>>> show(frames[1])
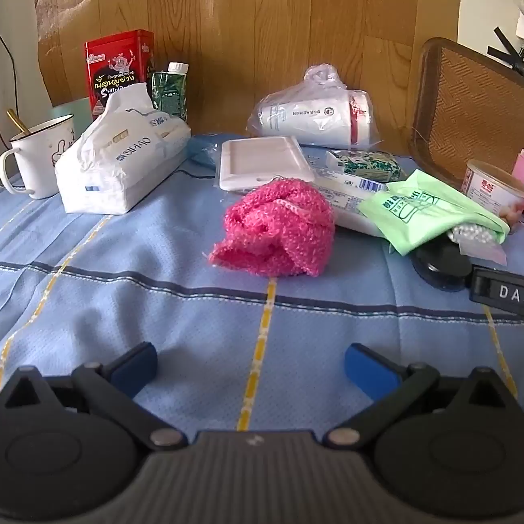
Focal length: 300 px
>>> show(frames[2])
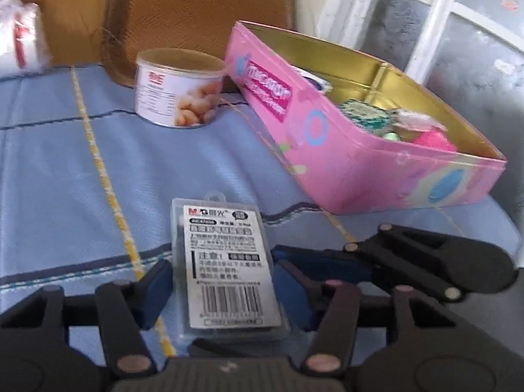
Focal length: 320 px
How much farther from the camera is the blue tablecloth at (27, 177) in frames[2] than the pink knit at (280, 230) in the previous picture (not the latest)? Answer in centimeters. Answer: 3.1 centimeters.
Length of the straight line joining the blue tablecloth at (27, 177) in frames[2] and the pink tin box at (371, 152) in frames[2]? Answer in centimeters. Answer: 24.3 centimeters.
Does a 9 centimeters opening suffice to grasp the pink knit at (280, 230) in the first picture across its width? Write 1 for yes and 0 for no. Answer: 1
